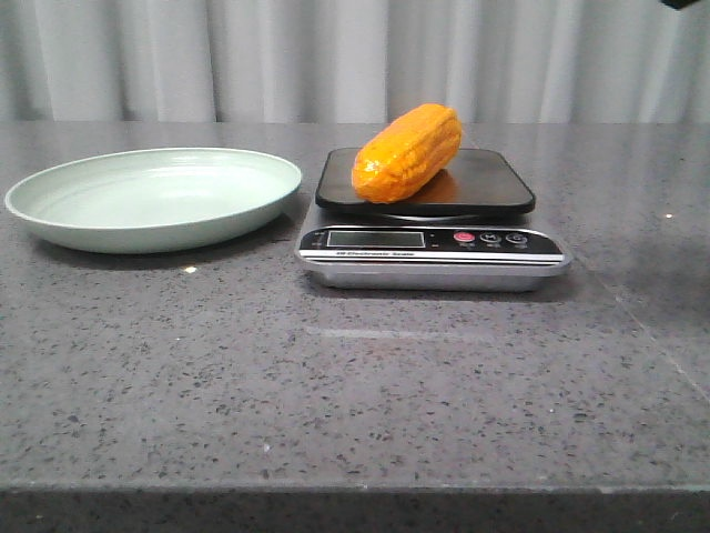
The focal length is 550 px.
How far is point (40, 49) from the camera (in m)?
0.80
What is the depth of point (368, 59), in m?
0.73
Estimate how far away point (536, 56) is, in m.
0.79
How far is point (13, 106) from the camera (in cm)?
78.3
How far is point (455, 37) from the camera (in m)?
0.73
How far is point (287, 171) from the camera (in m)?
0.44
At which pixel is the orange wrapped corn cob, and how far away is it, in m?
(406, 151), 0.310 m
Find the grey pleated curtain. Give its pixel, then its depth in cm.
(63, 62), 73.4 cm
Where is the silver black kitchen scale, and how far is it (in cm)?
(426, 211), 32.3 cm
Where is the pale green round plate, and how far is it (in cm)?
(91, 203), 42.5 cm
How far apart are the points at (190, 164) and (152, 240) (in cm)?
19.0
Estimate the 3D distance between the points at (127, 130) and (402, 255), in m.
0.68
